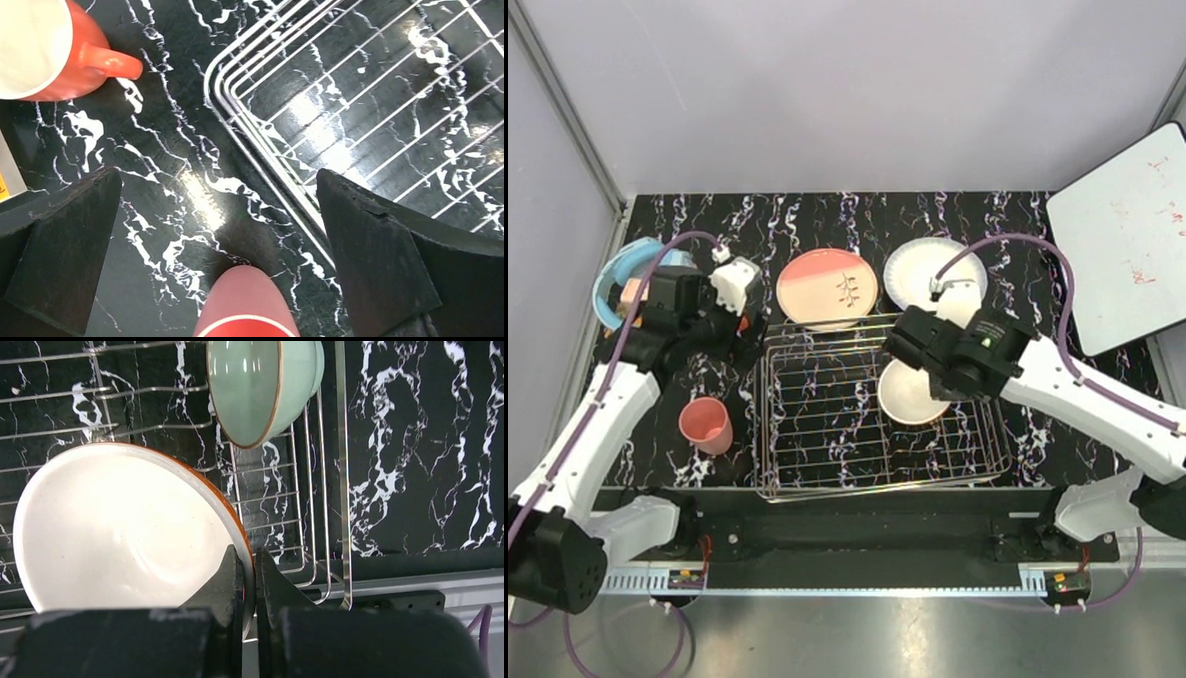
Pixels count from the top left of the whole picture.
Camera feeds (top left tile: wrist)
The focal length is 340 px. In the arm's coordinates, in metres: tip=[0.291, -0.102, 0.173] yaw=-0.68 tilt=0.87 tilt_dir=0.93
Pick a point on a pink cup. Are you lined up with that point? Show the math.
Pink cup: pixel (245, 312)
Where the gripper would land if it went straight down: (229, 152)
Offset right in the image ≈ 0.014 m
Offset up in the image ≈ -0.093 m
Image right, in the arm's axes = (cos(yaw), sin(yaw)) = (cos(-0.68), sin(-0.68)) = (0.778, -0.629)
Image up, in the arm's axes = (-sin(yaw), cos(yaw)) = (0.629, 0.778)
Move = offset right × image right + offset up × image up = 0.014 × (0.778, -0.629) + (-0.093) × (0.629, 0.778) = (-0.048, -0.081) m
Goal = tip + move = (0.291, -0.102) + (-0.048, -0.081) = (0.243, -0.183) m
Distance to move = √((-0.048)² + (-0.081)²) = 0.094 m
Lined up (within 0.02 m)? 0.094 ≥ 0.02, so no
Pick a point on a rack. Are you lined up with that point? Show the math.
Rack: pixel (363, 75)
Where the gripper would land if it went straight down: (229, 152)
Offset right in the image ≈ 0.119 m
Offset up in the image ≈ 0.071 m
Image right, in the arm's axes = (cos(yaw), sin(yaw)) = (cos(-0.68), sin(-0.68)) = (0.778, -0.629)
Image up, in the arm's axes = (-sin(yaw), cos(yaw)) = (0.629, 0.778)
Move = offset right × image right + offset up × image up = 0.119 × (0.778, -0.629) + 0.071 × (0.629, 0.778) = (0.137, -0.020) m
Goal = tip + move = (0.291, -0.102) + (0.137, -0.020) = (0.428, -0.122) m
Distance to move = √(0.137² + (-0.020)²) = 0.138 m
Lined up (within 0.02 m)? 0.138 ≥ 0.02, so no
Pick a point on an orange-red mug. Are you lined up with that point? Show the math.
Orange-red mug: pixel (21, 35)
Where the gripper would land if it went straight down: (229, 152)
Offset right in the image ≈ -0.164 m
Offset up in the image ≈ 0.093 m
Image right, in the arm's axes = (cos(yaw), sin(yaw)) = (cos(-0.68), sin(-0.68)) = (0.778, -0.629)
Image up, in the arm's axes = (-sin(yaw), cos(yaw)) = (0.629, 0.778)
Move = offset right × image right + offset up × image up = -0.164 × (0.778, -0.629) + 0.093 × (0.629, 0.778) = (-0.069, 0.176) m
Goal = tip + move = (0.291, -0.102) + (-0.069, 0.176) = (0.222, 0.074) m
Distance to move = √((-0.069)² + 0.176²) = 0.189 m
Lined up (within 0.02 m)? 0.189 ≥ 0.02, so no
